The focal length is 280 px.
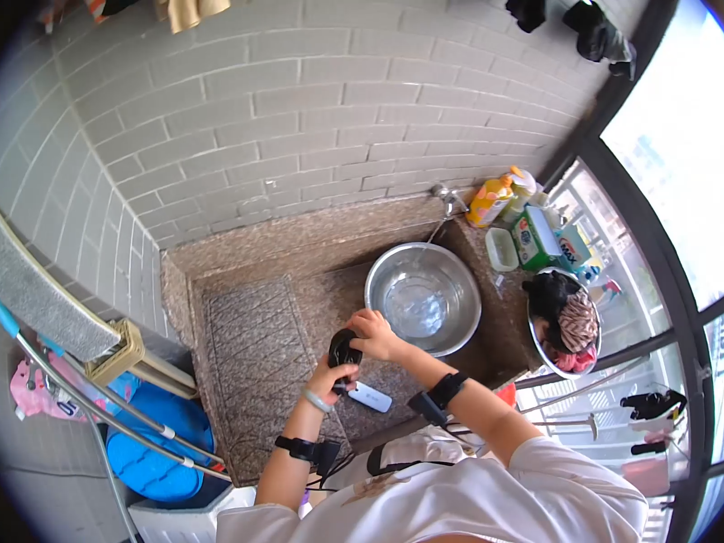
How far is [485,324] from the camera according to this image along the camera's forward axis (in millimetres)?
844

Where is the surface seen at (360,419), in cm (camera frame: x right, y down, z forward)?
(-0.7, 44.4, 75.1)

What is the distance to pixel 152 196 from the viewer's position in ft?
1.345

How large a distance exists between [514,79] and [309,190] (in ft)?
1.770

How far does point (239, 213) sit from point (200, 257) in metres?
0.173

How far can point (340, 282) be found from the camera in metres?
0.944

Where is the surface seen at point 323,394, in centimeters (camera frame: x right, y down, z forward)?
(-6.8, 21.5, 45.2)

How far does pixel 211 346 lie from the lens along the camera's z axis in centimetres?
67.5

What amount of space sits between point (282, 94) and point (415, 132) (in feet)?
0.964

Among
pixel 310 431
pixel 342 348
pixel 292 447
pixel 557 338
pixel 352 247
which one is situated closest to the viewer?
pixel 292 447

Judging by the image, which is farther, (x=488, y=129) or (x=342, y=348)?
(x=488, y=129)

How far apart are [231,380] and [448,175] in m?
0.794

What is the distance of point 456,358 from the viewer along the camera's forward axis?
3.453ft

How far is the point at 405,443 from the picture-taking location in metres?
0.438

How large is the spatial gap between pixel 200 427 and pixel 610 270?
1.432 m

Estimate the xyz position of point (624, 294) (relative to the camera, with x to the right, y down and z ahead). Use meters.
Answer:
(0.876, 0.081, 0.611)

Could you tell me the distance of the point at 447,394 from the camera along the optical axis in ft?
1.305

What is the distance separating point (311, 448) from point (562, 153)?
107.9 centimetres

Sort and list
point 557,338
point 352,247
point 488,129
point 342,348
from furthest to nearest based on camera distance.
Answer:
1. point 352,247
2. point 557,338
3. point 488,129
4. point 342,348

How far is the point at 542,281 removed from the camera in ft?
2.104

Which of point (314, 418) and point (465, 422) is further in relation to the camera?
point (314, 418)

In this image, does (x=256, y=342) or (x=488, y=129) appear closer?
(x=488, y=129)

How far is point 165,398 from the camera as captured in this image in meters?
0.573
